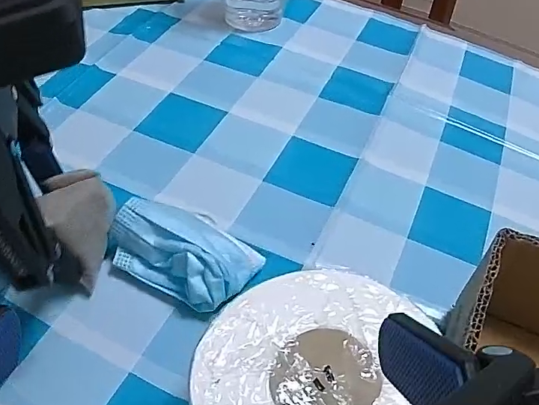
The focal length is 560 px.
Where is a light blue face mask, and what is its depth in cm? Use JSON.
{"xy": [168, 247], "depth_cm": 31.5}
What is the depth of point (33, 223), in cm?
24.7
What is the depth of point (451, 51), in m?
0.518
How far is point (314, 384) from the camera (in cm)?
18.6
